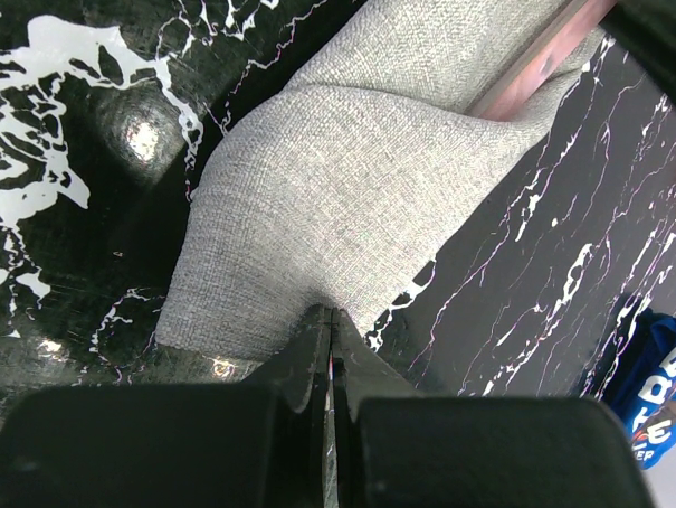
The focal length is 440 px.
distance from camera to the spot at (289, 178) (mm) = 124
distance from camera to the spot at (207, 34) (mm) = 112
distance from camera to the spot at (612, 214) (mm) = 292
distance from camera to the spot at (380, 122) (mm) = 132
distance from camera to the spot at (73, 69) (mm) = 99
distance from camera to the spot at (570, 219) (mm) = 259
